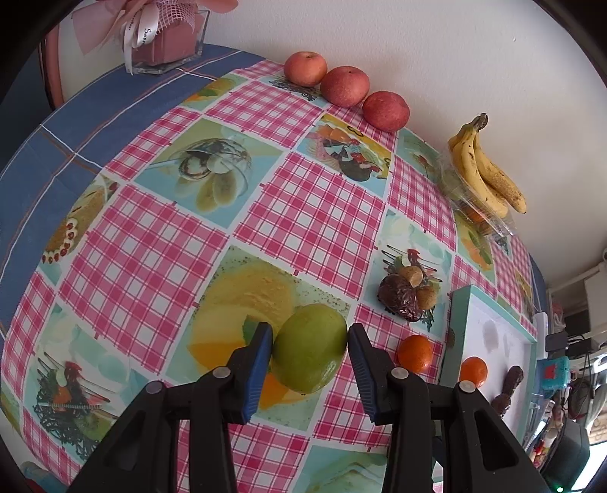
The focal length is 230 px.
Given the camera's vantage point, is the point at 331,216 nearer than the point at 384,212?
Yes

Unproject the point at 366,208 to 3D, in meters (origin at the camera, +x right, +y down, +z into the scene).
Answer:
(0.064, -0.064, 0.242)

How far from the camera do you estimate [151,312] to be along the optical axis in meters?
0.142

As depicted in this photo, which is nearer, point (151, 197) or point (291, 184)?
point (151, 197)

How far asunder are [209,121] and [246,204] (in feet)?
0.431

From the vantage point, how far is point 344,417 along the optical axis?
6.41 inches

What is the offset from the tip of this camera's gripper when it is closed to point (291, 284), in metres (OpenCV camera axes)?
(-0.012, -0.021, 0.057)

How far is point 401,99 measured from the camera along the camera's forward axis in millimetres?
285

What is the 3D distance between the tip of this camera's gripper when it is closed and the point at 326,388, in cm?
7.4

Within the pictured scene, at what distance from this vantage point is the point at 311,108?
10.93 inches

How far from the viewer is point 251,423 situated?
139mm

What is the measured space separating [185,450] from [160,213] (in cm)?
19.1

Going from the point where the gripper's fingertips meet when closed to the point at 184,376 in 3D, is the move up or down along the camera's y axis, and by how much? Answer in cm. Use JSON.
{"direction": "down", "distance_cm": 4.2}

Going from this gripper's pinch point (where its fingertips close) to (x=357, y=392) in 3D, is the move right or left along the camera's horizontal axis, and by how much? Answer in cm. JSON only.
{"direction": "right", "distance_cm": 4.3}

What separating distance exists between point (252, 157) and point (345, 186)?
0.343ft

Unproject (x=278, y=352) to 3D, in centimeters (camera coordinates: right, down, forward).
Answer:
(-1.4, 4.3, 11.2)

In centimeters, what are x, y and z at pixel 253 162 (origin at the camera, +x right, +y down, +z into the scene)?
(-5.5, -10.7, 21.6)

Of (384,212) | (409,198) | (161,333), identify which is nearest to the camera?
(161,333)

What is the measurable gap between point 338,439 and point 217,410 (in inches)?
5.84

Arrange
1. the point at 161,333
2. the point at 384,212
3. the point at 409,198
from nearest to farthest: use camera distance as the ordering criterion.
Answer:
the point at 161,333
the point at 384,212
the point at 409,198

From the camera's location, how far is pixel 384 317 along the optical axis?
0.681 feet

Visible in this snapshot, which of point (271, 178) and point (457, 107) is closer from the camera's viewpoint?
point (271, 178)

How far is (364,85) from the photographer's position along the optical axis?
27.6 centimetres

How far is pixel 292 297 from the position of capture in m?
0.184

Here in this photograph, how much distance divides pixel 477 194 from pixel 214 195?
1.112ft

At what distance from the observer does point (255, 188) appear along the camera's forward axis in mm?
207

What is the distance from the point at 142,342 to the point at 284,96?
34.3cm
